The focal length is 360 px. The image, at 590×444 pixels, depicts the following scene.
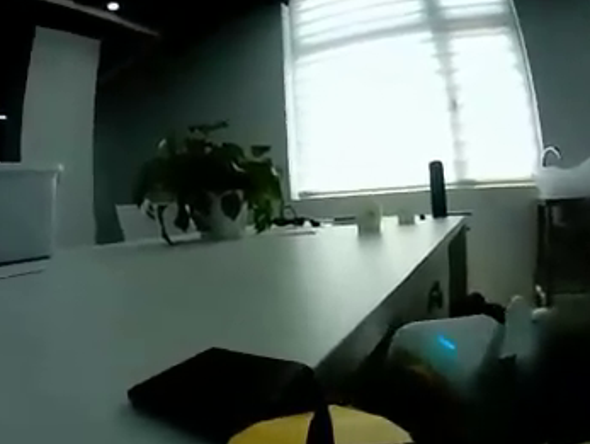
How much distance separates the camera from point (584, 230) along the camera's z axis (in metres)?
1.40

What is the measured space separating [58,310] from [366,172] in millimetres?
2254

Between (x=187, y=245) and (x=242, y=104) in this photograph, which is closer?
(x=187, y=245)

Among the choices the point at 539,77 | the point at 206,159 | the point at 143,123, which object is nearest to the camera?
the point at 206,159

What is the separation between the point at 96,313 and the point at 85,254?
0.66 meters

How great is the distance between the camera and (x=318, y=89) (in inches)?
98.54

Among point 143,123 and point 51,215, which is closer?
point 51,215

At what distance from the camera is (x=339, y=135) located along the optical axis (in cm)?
244.1

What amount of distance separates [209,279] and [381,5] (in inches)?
102.14

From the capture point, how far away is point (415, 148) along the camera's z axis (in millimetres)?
2188

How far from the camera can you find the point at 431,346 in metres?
0.14

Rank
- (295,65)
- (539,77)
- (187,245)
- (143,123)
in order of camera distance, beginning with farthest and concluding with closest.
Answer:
1. (143,123)
2. (295,65)
3. (539,77)
4. (187,245)

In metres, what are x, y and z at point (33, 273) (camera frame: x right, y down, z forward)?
(-0.455, 0.082, 0.493)

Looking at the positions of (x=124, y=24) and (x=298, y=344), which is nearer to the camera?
(x=298, y=344)

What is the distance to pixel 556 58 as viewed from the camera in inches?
65.40

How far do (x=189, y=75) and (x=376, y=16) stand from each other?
1780 millimetres

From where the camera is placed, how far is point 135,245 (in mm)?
955

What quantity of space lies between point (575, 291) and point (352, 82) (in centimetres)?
195.9

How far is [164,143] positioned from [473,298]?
1.40 metres

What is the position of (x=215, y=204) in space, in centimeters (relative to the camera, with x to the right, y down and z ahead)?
(-20.9, -4.5, 92.0)

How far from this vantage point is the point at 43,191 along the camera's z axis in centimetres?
74.7

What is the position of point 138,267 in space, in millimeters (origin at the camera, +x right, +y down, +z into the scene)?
(-230, 65, 486)

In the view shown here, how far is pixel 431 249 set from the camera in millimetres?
433
